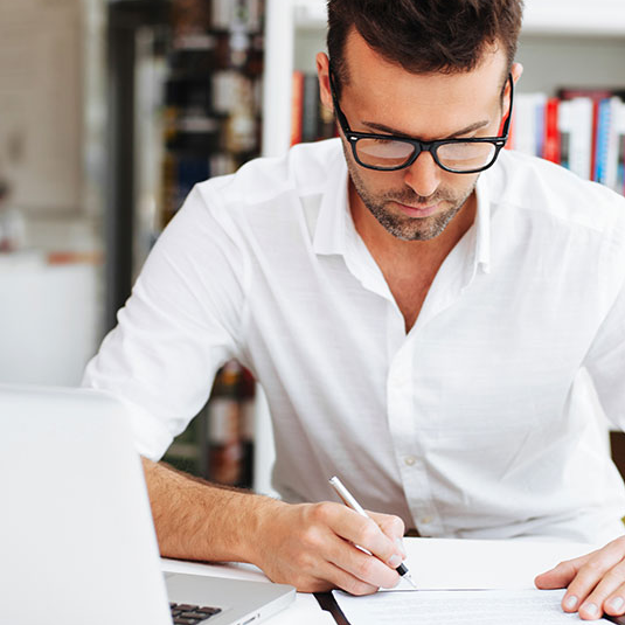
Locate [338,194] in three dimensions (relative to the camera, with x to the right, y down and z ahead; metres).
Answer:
(0.04, -0.18, 1.55)

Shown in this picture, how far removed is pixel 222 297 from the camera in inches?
60.7

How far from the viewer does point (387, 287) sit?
150 centimetres

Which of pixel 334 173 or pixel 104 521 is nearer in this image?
pixel 104 521

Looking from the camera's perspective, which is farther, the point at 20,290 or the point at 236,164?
the point at 20,290

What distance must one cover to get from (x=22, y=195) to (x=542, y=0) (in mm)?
3589

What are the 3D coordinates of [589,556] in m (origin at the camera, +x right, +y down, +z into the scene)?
(0.28, 0.24, 1.01)

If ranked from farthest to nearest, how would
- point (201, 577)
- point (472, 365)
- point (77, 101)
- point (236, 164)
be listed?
1. point (77, 101)
2. point (236, 164)
3. point (472, 365)
4. point (201, 577)

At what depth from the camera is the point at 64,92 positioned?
5123mm

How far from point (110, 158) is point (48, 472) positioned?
3.91m

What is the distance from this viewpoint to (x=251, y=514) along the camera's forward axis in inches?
43.6

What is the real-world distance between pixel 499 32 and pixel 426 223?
0.84ft

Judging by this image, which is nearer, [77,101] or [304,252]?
[304,252]

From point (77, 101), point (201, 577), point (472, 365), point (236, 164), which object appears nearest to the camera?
point (201, 577)

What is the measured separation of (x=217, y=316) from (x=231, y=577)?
21.1 inches

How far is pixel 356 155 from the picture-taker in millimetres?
1341

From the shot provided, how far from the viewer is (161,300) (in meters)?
1.50

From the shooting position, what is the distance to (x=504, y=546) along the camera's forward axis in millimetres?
1203

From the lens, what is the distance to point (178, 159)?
3.38m

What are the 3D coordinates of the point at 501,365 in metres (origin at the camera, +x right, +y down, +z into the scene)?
(0.28, 0.08, 1.50)

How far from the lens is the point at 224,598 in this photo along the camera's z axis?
38.2 inches

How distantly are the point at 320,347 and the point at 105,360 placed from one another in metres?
0.32

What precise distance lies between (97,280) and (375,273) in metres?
3.33
